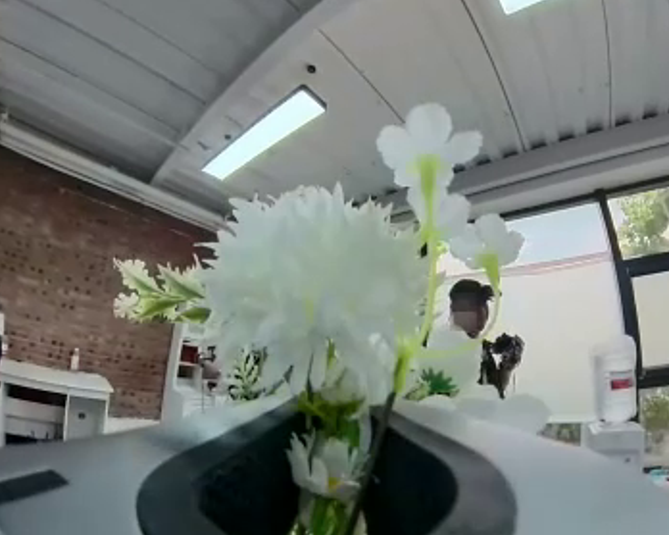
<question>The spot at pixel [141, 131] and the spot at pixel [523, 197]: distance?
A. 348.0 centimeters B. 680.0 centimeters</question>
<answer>A</answer>
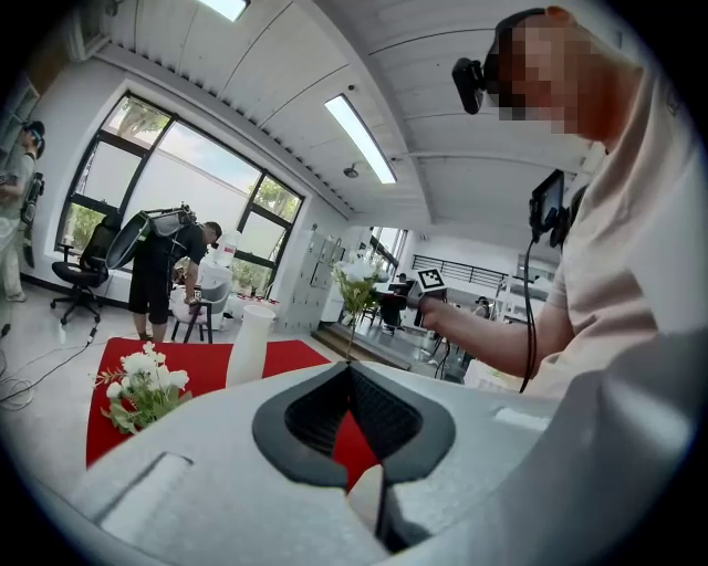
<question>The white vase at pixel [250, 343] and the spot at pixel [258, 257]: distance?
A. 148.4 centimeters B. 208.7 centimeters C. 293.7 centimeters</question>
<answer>C</answer>
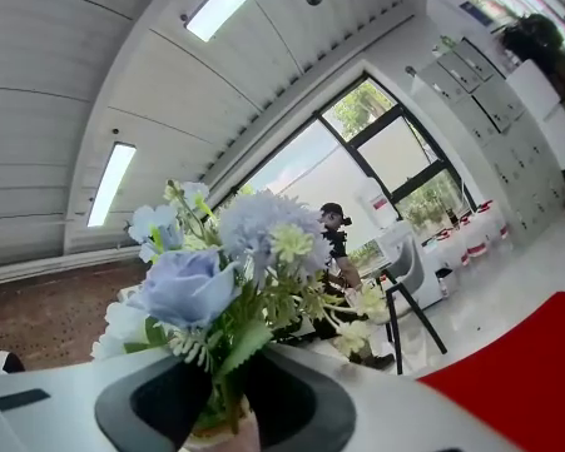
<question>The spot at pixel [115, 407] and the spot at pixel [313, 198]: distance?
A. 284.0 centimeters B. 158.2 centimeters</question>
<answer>A</answer>
